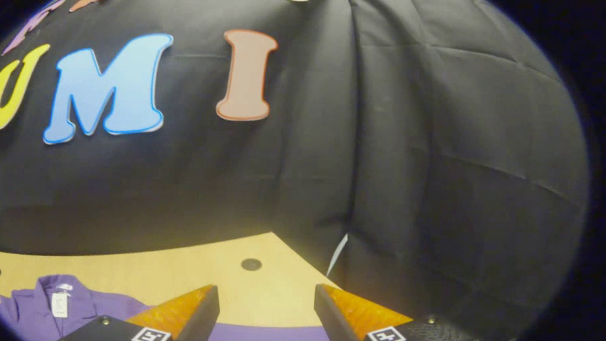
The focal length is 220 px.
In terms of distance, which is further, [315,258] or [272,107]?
[315,258]

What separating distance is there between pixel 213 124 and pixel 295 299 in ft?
1.656

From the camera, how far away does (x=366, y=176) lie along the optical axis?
2.225ft

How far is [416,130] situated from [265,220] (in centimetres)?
57.5

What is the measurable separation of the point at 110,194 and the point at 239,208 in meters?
0.376

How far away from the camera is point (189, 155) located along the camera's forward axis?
18.75 inches

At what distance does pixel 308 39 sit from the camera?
564 millimetres

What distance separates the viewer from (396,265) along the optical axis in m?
0.575

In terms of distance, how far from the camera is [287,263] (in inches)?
19.58

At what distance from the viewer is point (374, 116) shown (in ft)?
2.165

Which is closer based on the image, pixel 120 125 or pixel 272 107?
pixel 120 125

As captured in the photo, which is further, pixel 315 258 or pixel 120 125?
pixel 315 258

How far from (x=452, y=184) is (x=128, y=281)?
2.849ft

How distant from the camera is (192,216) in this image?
0.513m

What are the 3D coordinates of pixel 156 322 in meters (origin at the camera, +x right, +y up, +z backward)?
(-0.069, -0.084, -0.059)

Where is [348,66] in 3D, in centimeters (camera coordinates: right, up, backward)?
(16.5, 39.5, -62.7)

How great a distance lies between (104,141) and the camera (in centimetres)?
33.2

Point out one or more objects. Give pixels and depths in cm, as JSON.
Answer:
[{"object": "table", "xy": [190, 269], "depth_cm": 41.0}]
